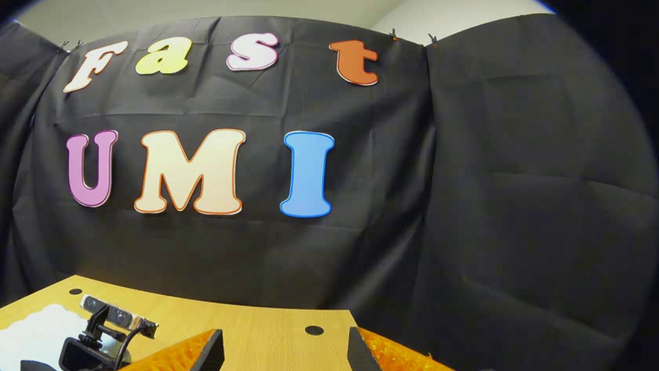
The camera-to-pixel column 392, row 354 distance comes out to ten centimetres.
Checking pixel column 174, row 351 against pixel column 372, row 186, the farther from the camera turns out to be pixel column 372, row 186.
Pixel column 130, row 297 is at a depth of fifty-seven centimetres.
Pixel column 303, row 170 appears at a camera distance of eighty-four centimetres.
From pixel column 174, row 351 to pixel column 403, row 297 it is one hundred two centimetres.
